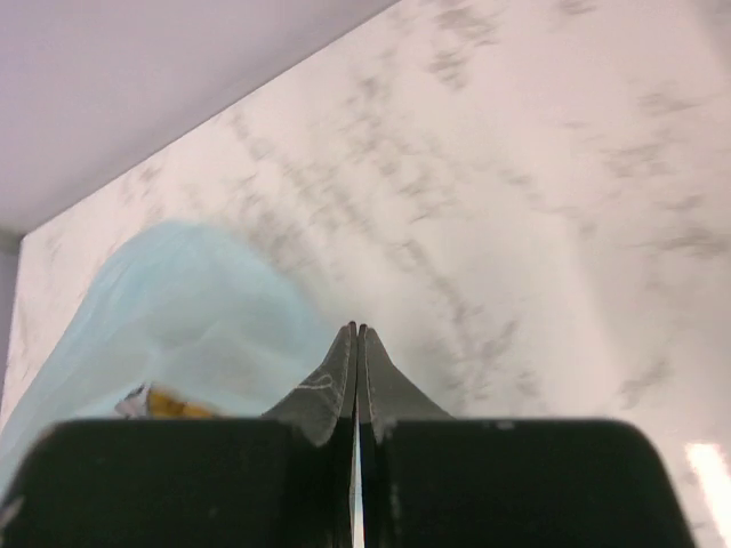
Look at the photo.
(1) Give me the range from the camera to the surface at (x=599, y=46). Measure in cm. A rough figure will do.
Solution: About 34 cm
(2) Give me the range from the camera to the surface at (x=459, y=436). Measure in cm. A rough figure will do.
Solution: About 3 cm
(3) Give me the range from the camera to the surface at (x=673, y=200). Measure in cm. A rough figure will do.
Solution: About 29 cm
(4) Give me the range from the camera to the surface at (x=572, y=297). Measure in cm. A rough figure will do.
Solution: About 31 cm
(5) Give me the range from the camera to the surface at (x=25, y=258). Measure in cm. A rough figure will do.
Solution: About 71 cm
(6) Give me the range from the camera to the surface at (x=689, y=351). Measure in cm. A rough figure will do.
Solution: About 27 cm
